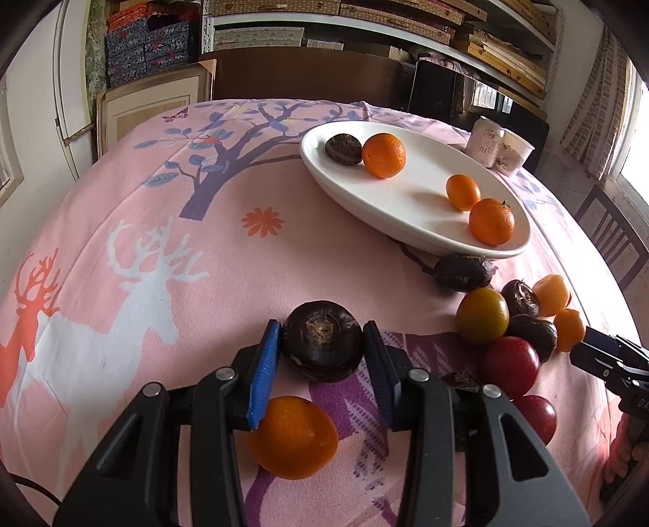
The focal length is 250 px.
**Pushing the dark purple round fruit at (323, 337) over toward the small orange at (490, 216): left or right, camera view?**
right

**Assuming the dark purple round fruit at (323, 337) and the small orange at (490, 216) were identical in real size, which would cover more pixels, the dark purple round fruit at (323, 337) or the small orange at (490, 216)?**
the dark purple round fruit

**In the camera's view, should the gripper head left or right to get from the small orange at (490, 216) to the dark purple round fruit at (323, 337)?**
left

